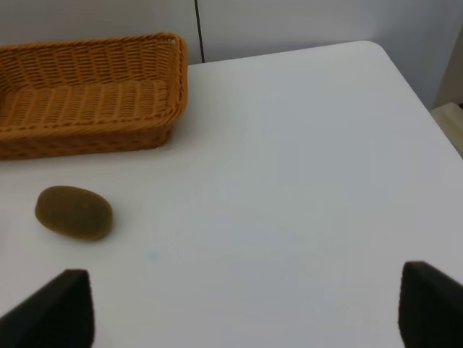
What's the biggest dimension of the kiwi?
0.075 m

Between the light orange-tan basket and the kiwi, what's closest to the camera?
The kiwi

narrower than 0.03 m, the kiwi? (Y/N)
N

